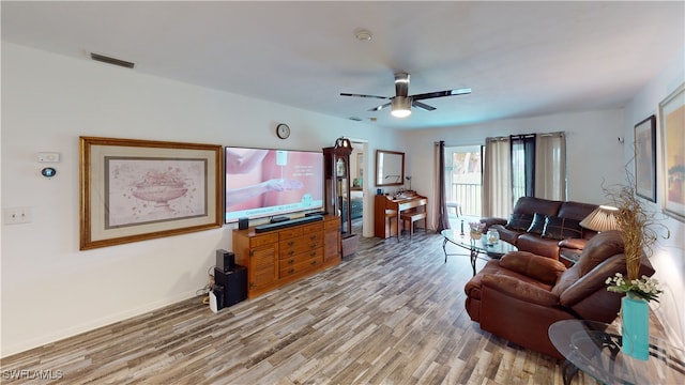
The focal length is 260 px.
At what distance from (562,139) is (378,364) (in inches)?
189

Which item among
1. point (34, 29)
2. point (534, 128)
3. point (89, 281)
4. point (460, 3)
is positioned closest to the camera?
point (460, 3)

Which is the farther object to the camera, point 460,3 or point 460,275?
point 460,275

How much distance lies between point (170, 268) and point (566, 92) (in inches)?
201

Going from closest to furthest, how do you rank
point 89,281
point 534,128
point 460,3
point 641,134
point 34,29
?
1. point 460,3
2. point 34,29
3. point 89,281
4. point 641,134
5. point 534,128

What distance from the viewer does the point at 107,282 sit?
2508 mm

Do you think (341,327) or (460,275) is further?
(460,275)

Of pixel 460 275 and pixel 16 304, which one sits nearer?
pixel 16 304

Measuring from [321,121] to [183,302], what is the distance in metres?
3.15

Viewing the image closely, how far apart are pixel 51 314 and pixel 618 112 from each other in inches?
291

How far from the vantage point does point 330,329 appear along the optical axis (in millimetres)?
2453

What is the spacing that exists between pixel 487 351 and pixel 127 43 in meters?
3.74

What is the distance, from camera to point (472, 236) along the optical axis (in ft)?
11.7

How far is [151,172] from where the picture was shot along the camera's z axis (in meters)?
2.70

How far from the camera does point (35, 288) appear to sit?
2.20m

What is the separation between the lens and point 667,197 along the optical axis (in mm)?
2275

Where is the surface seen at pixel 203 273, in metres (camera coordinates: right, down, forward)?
(-1.64, 0.95, 3.12)

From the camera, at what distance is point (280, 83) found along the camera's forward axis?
293cm

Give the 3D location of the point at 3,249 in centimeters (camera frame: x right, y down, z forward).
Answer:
(-266, 45, 208)

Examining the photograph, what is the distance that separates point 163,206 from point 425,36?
2.94 m

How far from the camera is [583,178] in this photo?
14.6ft

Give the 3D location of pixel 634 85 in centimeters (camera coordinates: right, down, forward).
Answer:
(328, -121, 297)

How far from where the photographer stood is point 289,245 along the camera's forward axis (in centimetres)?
342
